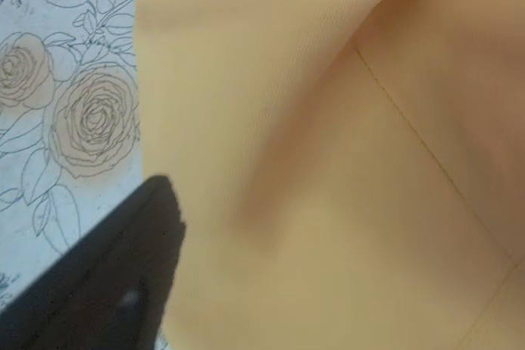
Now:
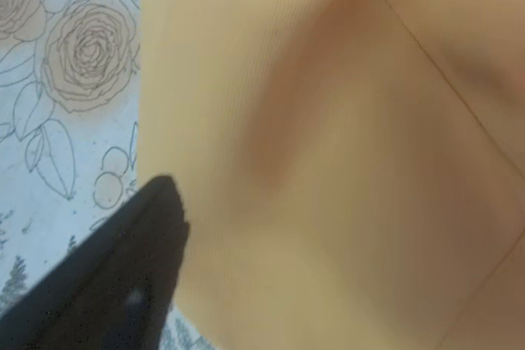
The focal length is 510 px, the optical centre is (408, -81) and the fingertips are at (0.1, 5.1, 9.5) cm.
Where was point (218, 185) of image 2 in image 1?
[214, 242]
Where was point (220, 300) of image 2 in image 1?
out of view
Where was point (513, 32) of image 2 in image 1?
[486, 101]
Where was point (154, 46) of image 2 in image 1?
[155, 113]
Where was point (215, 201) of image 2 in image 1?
[211, 256]
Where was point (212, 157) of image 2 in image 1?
[209, 215]
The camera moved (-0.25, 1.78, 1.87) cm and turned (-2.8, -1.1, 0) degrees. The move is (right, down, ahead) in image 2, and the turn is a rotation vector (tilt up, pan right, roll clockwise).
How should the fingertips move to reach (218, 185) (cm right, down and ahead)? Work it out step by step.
In image 1: (214, 242)
Lens distortion: small, but non-square pixels can throw off triangulation
Depth by eye ~ 15.7 cm
Right of the camera ~ -5.8 cm
Down from the camera ~ 7.6 cm
Offset = (right, down, depth) - fingertips = (-5.8, 7.6, 15.7) - (0.1, 5.1, 9.5) = (-5.9, 2.5, 6.2) cm
Between the fingers? no
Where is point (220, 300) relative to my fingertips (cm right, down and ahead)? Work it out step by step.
In image 1: out of view, so can't triangulate
Depth by eye ~ 15.3 cm
Right of the camera ~ -5.6 cm
Down from the camera ~ 10.7 cm
Offset = (right, down, depth) - fingertips = (-5.6, 10.7, 15.3) - (0.1, 5.1, 9.5) = (-5.7, 5.6, 5.8) cm
Between the fingers? no
